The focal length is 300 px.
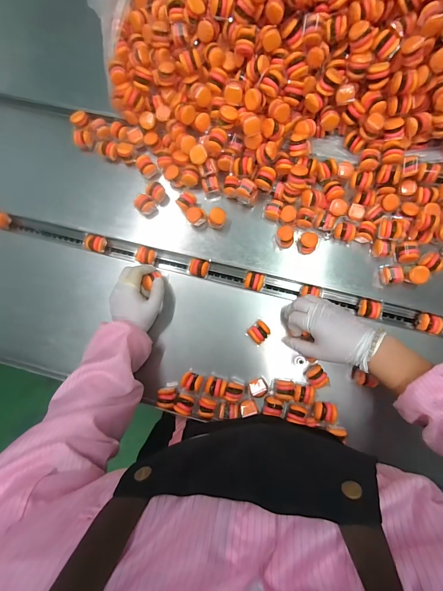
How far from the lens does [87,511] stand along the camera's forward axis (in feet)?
0.777

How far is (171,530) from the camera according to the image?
0.223 meters

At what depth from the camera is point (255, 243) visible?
540 millimetres

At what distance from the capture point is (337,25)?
1.491ft

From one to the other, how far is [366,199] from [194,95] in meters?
0.338

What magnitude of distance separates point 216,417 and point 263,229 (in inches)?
13.14

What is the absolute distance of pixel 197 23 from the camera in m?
0.480

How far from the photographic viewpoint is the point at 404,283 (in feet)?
1.725

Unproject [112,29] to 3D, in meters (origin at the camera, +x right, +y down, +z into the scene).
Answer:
(-0.188, -0.458, 0.520)

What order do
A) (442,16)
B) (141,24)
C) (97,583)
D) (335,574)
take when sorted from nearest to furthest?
1. (97,583)
2. (335,574)
3. (442,16)
4. (141,24)

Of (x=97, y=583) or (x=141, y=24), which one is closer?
(x=97, y=583)

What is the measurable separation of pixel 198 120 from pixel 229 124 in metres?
0.057

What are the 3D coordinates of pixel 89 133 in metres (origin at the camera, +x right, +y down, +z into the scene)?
(-0.248, -0.305, 0.569)

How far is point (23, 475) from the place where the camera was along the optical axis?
331 mm

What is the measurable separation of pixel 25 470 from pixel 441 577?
381 mm

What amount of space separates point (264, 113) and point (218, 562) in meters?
0.585

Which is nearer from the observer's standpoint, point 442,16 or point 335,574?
point 335,574

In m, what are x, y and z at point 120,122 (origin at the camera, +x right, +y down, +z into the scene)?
(-0.188, -0.321, 0.563)

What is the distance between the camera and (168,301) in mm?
530

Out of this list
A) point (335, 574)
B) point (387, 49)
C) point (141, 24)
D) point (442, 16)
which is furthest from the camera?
point (141, 24)

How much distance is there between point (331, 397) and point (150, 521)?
373 mm

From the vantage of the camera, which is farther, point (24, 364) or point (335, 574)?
point (24, 364)

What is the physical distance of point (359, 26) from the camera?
434mm
